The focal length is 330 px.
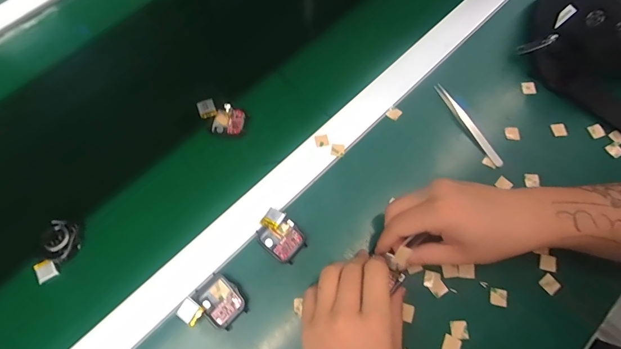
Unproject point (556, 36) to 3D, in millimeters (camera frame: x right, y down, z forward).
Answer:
(286, -160, 387)

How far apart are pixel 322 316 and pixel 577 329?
0.254 m

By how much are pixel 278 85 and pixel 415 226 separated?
2.835 feet

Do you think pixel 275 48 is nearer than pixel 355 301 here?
No

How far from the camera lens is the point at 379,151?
502 millimetres

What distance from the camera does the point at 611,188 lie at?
11.74 inches

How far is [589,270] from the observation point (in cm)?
33.2

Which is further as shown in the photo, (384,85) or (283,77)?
(283,77)

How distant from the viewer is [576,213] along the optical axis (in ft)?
0.916

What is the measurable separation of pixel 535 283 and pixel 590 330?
5.7 centimetres

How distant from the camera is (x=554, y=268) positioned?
337mm

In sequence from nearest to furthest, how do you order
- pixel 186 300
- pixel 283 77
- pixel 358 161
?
pixel 186 300, pixel 358 161, pixel 283 77

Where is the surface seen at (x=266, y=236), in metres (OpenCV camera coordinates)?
(-0.045, 0.063, 0.343)

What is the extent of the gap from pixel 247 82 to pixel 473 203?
878mm

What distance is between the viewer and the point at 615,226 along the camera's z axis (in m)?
0.278

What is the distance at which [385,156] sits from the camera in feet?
1.646

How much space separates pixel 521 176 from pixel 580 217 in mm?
102

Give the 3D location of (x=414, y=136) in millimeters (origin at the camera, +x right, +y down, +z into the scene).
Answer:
(145, -53, 463)

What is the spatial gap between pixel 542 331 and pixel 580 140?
0.732 ft

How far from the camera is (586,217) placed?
0.278m

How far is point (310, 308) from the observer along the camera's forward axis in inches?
11.31

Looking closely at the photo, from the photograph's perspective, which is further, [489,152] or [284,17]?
[284,17]

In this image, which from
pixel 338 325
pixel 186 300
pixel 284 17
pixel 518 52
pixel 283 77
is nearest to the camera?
pixel 338 325
